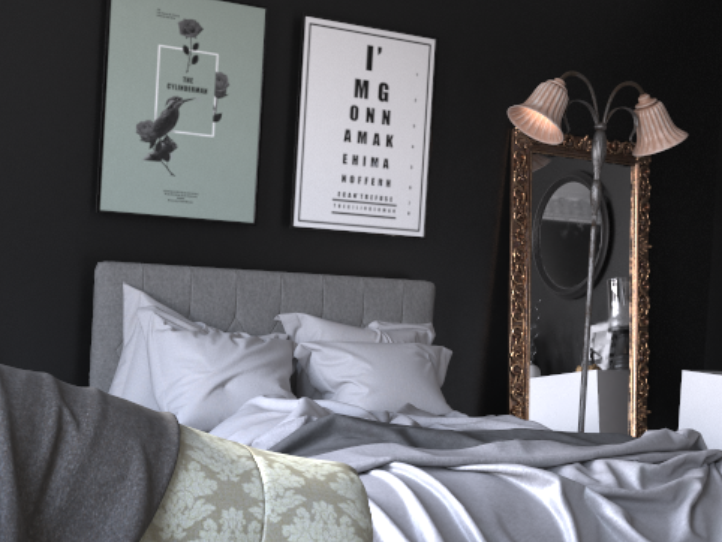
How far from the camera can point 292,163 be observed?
22.3ft

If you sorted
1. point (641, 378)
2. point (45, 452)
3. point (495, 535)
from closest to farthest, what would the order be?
point (45, 452), point (495, 535), point (641, 378)

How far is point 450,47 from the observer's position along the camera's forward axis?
23.6 ft

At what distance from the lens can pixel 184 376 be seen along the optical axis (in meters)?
5.84

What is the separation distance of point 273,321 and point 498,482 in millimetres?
2407

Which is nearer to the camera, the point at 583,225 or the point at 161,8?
the point at 161,8

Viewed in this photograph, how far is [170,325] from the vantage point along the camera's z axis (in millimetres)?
6030

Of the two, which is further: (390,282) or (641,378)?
(641,378)

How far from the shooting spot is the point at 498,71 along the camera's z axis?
289 inches

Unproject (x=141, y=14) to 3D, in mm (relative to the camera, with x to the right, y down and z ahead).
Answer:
(-1008, -1189, 6359)

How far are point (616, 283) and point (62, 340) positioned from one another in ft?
10.4

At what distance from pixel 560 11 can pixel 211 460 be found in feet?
18.6

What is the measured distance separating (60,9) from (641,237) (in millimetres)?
3498

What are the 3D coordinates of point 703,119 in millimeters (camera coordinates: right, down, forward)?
(2106, -941, 8059)

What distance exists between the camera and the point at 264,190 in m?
6.72

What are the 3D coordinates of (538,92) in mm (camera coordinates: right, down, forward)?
(889, -898, 6639)

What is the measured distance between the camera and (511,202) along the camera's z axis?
7.34m

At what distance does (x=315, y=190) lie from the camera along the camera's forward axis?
267 inches

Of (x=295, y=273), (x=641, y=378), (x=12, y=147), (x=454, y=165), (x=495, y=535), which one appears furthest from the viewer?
(x=641, y=378)

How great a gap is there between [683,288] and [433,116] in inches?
81.2

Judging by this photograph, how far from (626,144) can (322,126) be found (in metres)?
1.98

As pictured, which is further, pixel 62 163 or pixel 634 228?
pixel 634 228

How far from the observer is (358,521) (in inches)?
94.8
